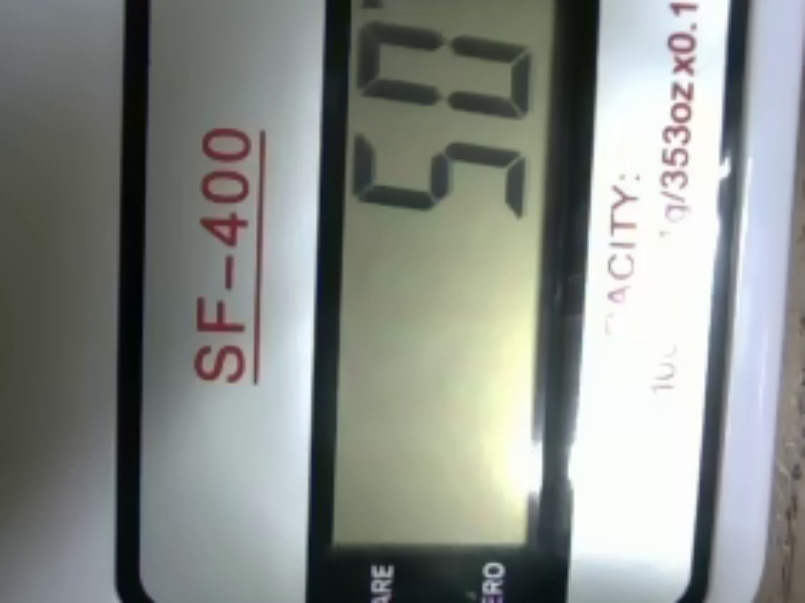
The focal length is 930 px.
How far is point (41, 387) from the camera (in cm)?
8.7
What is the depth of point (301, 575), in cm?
8.9
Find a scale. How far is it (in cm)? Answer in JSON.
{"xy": [386, 358], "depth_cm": 8.7}
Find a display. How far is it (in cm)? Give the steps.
Pixel: (438, 455)
Opposite edges: (343, 259), (540, 265)
Apparent size = sqrt((540 - 343)^2 + (265 - 259)^2) = 197 px
Real size: about 1.9 cm
Distance = focal length * real size / apparent size = 930 * 1.9 / 197 = 9.0 cm
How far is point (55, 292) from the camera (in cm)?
8.6
